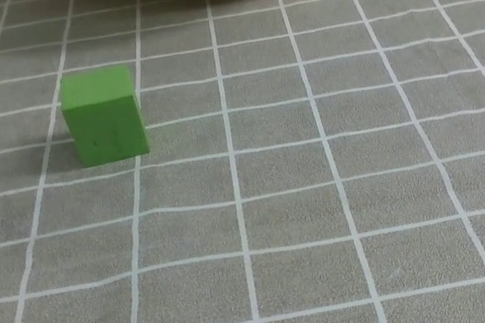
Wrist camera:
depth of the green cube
Around 38.3cm.

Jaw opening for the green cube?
Somewhere near 3.7cm.

